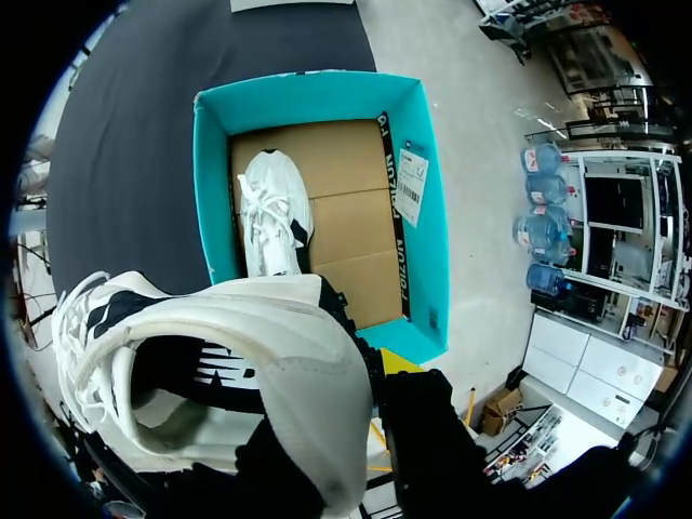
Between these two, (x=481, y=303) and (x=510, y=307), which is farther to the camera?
(x=510, y=307)

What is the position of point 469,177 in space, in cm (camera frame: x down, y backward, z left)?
(-62.1, -138.6, -75.5)

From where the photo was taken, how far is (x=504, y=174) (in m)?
1.502

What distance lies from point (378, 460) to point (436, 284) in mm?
2371

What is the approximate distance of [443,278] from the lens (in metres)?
0.298

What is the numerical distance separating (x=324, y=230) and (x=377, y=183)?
0.128 metres

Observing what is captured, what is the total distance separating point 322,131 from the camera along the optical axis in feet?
1.111

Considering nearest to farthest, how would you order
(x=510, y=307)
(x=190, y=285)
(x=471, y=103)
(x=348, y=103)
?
1. (x=348, y=103)
2. (x=190, y=285)
3. (x=471, y=103)
4. (x=510, y=307)

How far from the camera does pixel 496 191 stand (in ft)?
4.915

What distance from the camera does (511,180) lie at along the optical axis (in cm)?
154.3

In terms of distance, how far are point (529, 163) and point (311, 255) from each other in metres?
2.158

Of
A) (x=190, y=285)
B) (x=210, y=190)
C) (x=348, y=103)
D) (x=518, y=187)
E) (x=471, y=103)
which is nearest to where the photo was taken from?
(x=210, y=190)

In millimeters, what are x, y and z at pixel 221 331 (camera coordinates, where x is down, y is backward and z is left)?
(22, -64, 48)

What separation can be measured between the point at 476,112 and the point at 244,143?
70.49 inches

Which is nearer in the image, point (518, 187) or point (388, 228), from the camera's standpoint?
point (388, 228)

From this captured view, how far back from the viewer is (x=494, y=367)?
194.2 cm

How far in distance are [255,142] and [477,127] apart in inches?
67.33

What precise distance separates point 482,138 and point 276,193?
5.760ft

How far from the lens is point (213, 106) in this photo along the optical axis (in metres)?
0.180

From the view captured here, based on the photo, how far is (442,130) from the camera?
4.114 ft

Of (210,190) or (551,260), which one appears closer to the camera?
(210,190)

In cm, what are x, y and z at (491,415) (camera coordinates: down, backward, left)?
(178.3, -194.9, -153.7)

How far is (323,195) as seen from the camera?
363mm
